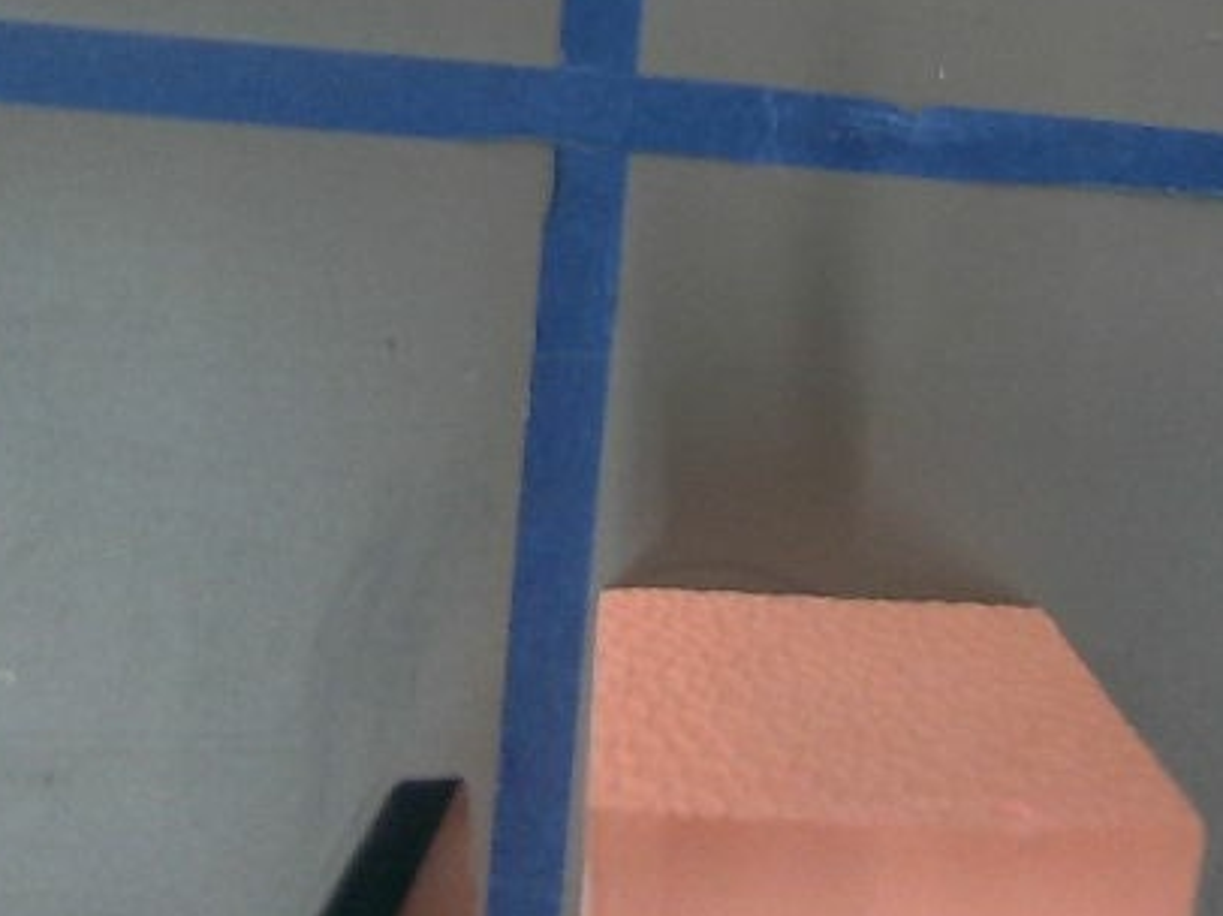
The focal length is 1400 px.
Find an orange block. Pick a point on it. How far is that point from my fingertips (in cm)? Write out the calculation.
Where the fingertips would meet: pixel (886, 799), depth ~ 16.0 cm
Orange block: pixel (875, 809), depth ~ 12.8 cm
Forward = object depth - fingertip depth = 12.8 - 16.0 = -3.2 cm
Right of the fingertips ~ -0.3 cm
Down from the fingertips ~ -1.1 cm
Total distance = sqrt(forward**2 + right**2 + down**2) = sqrt((-3.2)**2 + (-0.3)**2 + (-1.1)**2) = 3.4 cm
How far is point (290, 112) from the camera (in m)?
0.17
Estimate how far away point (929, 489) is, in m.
0.19
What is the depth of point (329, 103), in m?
0.17
